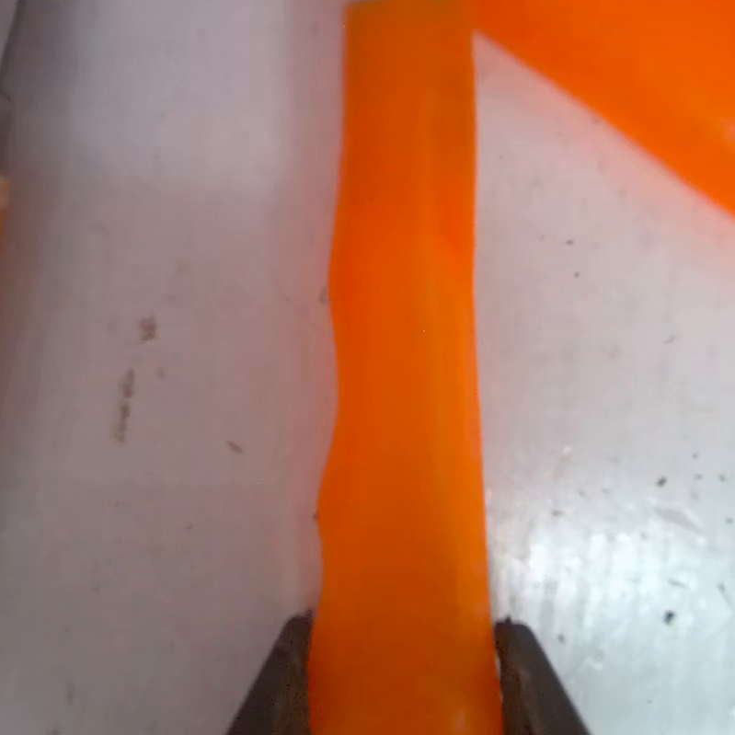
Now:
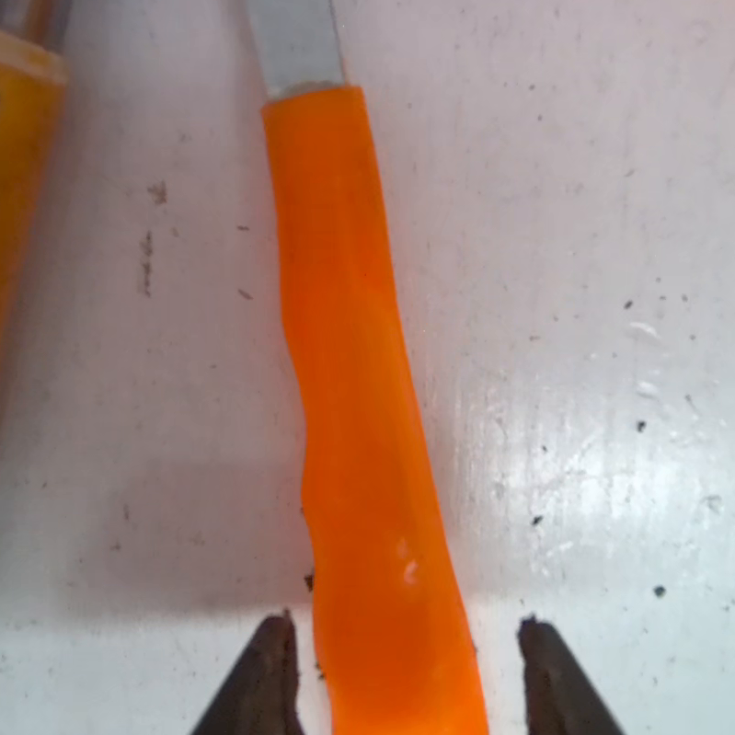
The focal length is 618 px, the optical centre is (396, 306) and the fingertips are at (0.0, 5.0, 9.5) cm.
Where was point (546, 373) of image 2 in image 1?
[568, 554]
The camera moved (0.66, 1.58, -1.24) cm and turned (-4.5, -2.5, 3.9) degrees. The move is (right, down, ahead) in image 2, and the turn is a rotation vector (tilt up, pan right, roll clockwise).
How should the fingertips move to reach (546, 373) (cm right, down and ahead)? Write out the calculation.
Same point in image 1: (568, 554)
Lens distortion: small, but non-square pixels can throw off triangulation
Depth ≈ 11.2 cm
Right of the camera = (x - centre x) · depth / focal length = (546 - 396) · 11.2 / 618 = 2.7 cm
Down from the camera = (y - centre y) · depth / focal length = (373 - 306) · 11.2 / 618 = 1.2 cm
Offset = (right, down, depth) - fingertips = (2.7, 1.2, 11.2) - (0.0, 5.0, 9.5) = (2.7, -3.8, 1.7) cm
Between the fingers? no
